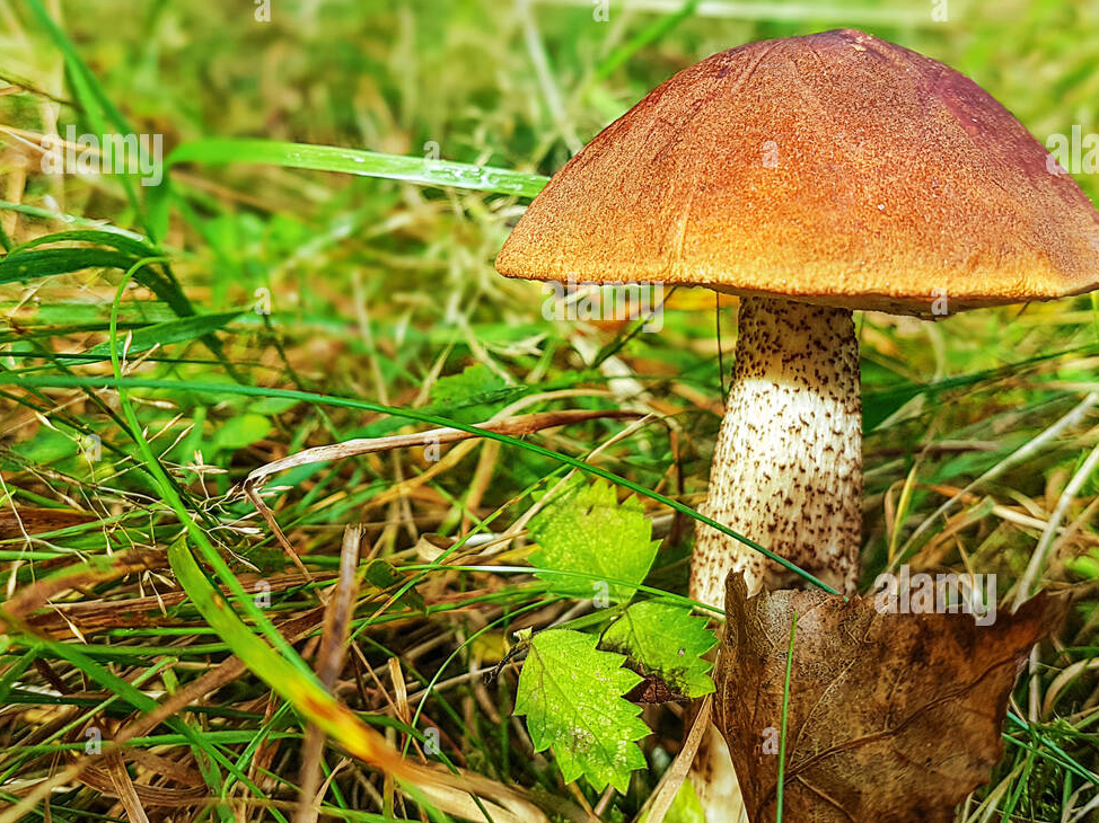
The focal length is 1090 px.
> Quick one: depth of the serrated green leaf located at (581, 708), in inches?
approx. 6.2 inches
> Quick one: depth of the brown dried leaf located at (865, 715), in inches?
approx. 6.1 inches
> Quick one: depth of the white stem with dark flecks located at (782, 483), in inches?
approx. 7.2 inches
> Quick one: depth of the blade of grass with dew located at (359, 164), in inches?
approx. 8.1 inches
